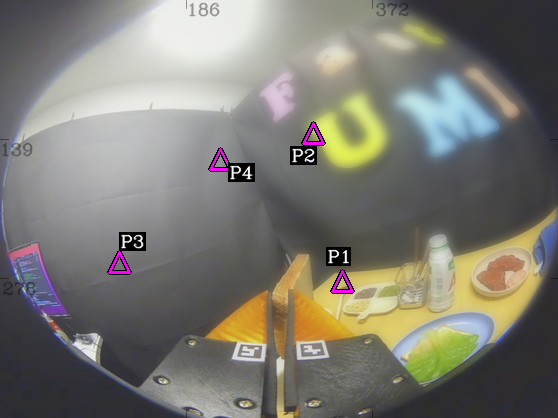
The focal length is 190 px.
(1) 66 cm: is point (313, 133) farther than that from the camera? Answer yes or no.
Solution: yes
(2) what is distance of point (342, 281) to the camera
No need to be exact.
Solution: about 65 cm
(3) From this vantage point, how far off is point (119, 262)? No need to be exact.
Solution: about 56 cm
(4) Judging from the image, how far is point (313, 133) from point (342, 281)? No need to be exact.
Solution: about 76 cm
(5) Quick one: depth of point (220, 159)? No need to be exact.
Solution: about 107 cm
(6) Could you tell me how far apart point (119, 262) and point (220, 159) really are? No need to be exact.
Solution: about 85 cm
